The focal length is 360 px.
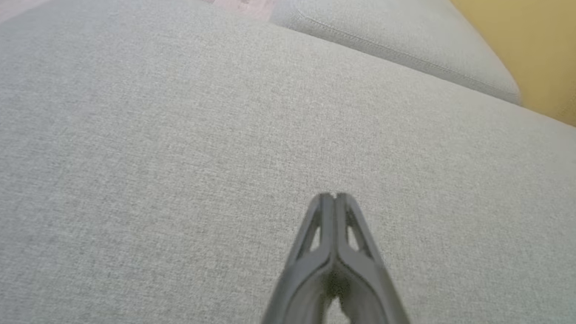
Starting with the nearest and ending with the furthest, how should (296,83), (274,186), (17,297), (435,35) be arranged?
(17,297)
(274,186)
(296,83)
(435,35)

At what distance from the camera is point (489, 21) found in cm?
98.4

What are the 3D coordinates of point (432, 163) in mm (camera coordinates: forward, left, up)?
(321, -133, -2)

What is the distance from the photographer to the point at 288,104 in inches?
13.05

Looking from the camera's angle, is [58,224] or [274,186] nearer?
[58,224]

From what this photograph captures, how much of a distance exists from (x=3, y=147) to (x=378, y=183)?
253 millimetres

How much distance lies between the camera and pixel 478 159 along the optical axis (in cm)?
34.7

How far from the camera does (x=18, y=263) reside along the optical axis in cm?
19.3

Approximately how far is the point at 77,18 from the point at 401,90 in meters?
0.352

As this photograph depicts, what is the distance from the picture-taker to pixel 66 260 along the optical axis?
19.9 centimetres

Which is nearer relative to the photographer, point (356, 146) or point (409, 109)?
point (356, 146)

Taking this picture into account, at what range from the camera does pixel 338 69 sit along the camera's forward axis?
0.417m

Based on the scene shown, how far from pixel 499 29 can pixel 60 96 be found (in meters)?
1.045

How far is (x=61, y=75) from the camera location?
0.969 ft

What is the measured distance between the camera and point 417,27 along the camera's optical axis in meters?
0.729

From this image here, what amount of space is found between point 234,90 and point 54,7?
221mm

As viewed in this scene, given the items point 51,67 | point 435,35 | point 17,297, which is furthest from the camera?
point 435,35

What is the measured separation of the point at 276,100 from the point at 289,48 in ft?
0.424

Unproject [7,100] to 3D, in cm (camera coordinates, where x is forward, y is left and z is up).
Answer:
(26.5, 19.4, 4.3)

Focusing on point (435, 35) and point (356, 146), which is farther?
point (435, 35)

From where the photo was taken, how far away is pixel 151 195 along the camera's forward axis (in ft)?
0.765

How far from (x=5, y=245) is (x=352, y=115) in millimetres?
266

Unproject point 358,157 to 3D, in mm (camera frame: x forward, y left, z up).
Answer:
(301, -60, 4)
